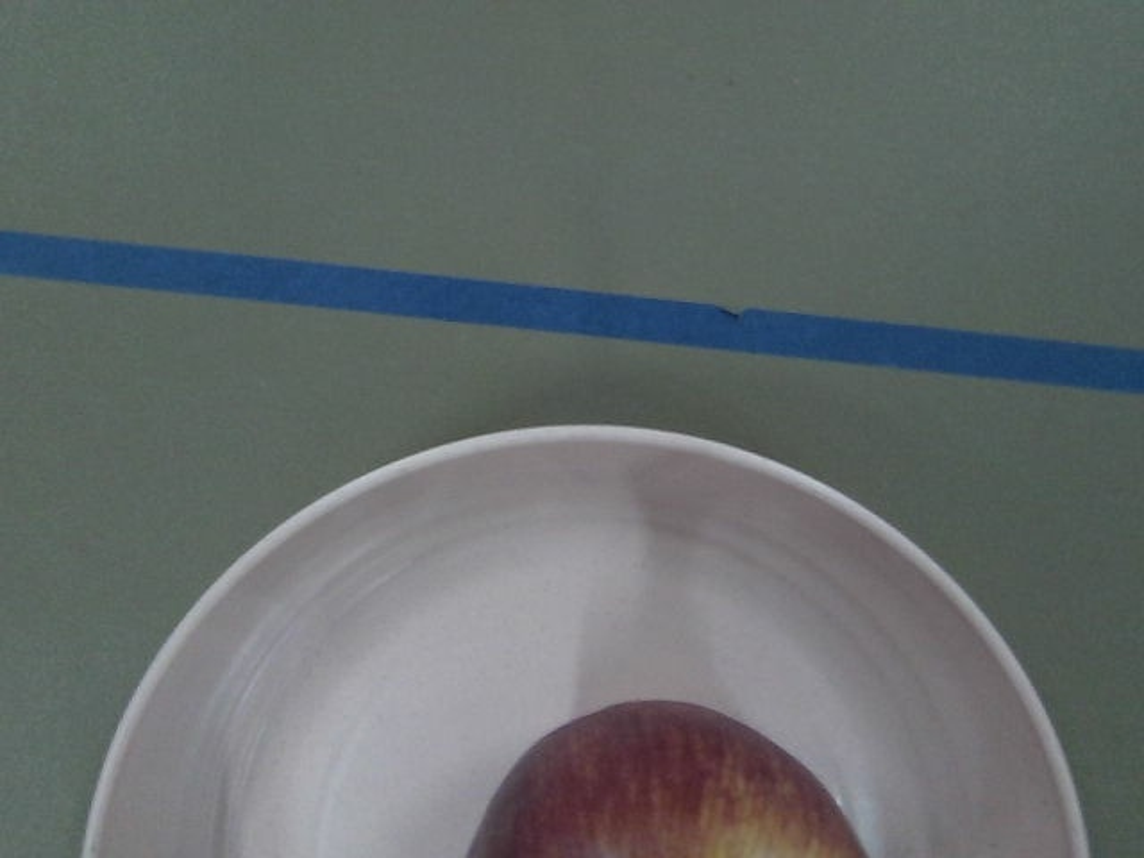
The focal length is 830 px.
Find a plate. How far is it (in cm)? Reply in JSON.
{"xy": [503, 585], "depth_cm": 18.1}
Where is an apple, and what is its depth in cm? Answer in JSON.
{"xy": [646, 778], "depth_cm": 13.8}
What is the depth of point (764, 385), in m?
0.186
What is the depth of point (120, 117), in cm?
18.7
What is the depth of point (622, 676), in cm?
18.3
